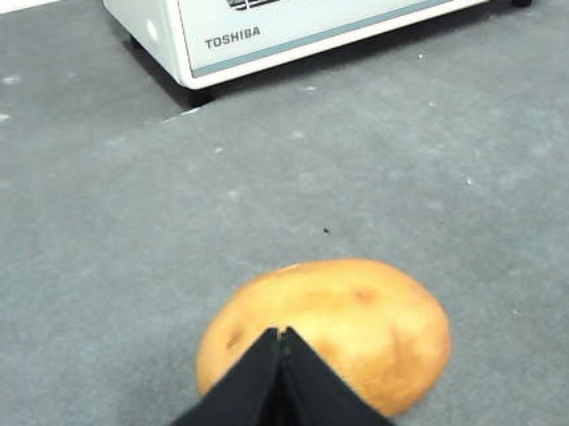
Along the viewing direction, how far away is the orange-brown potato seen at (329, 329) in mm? ~193 millimetres.
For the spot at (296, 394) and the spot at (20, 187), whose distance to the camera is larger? The spot at (20, 187).
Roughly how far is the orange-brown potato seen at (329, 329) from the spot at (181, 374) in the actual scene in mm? ~94 millimetres.
